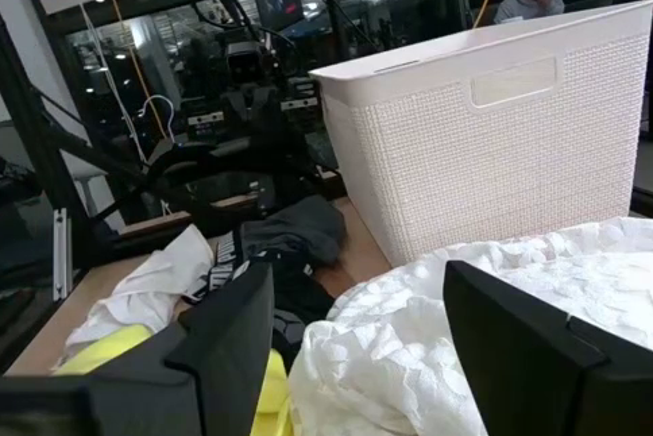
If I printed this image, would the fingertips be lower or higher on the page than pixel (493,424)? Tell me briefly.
In the image, the fingertips appear higher than pixel (493,424).

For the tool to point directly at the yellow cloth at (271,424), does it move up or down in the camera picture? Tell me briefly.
Direction: down.

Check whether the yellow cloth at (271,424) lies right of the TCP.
No

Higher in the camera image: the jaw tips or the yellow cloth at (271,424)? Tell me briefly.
In the camera image, the jaw tips appear higher than the yellow cloth at (271,424).

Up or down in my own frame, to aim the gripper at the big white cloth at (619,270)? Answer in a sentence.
It's down.

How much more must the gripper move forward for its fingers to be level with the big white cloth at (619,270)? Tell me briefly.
About 12.9cm.

